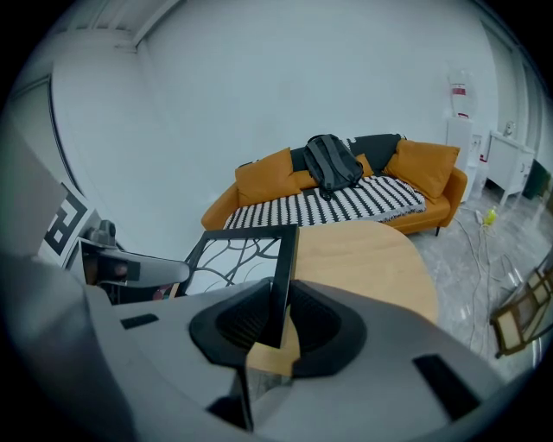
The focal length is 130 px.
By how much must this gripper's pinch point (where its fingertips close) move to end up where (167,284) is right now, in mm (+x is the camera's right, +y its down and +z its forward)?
(-119, 21, 3)

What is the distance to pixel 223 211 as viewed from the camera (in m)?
0.905

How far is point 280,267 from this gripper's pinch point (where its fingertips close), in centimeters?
1.5

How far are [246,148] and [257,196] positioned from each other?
0.479 metres

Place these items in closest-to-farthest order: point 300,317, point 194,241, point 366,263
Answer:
point 300,317
point 366,263
point 194,241

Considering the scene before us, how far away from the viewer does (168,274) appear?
0.364 ft

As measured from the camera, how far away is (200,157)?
45.64 inches

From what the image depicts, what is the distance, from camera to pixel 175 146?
109.5cm

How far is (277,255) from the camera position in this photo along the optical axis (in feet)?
0.403

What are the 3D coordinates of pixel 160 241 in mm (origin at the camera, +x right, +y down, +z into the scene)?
(-1121, 216, 961)

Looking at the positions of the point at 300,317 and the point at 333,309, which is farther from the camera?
the point at 300,317

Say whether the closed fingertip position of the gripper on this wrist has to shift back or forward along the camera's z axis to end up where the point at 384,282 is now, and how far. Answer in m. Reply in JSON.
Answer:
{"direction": "forward", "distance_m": 0.169}

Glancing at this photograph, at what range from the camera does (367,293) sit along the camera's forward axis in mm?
273

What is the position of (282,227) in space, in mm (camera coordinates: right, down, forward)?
(3, 10, 134)

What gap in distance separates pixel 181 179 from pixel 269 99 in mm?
1220

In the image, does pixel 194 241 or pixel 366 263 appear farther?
pixel 194 241

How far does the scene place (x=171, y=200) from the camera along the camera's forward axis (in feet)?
3.602

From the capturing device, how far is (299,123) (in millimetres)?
895

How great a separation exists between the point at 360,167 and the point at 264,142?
2.576 ft

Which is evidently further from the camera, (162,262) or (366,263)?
(366,263)

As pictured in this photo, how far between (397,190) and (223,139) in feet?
4.664

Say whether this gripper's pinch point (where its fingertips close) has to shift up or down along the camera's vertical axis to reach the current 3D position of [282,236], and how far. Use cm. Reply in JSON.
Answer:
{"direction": "up", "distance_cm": 3.5}

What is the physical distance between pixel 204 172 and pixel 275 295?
1.517 meters

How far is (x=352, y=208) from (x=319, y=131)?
2.289 ft

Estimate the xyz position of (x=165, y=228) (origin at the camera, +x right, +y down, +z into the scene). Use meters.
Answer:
(-1.107, 0.098, 1.024)

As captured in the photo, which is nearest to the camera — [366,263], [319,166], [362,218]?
[366,263]

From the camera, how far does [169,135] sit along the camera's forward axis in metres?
1.022
